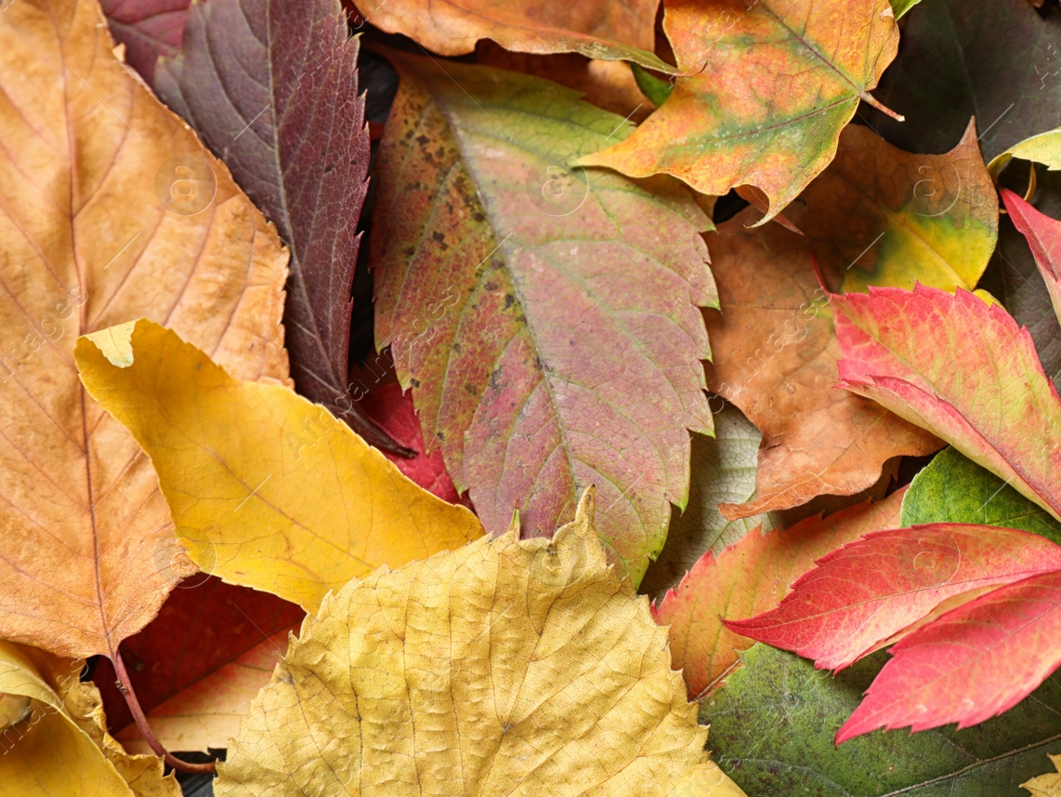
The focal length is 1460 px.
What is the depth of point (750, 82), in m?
0.296
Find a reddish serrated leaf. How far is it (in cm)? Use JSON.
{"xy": [289, 138], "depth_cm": 30.7}
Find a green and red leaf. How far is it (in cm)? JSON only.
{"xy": [968, 391], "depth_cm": 26.9}
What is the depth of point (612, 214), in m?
0.307
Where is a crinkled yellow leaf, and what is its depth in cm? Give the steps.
Pixel: (264, 472)
Opposite edges: (76, 353), (406, 562)
Apparent size = √((406 - 76)² + (562 - 353)²) = 391 px
Actual size ≈ 7.7 cm
Depth = focal length × actual size / apparent size = 1460 × 7.7 / 391 = 28.8 cm
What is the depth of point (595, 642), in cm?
27.7
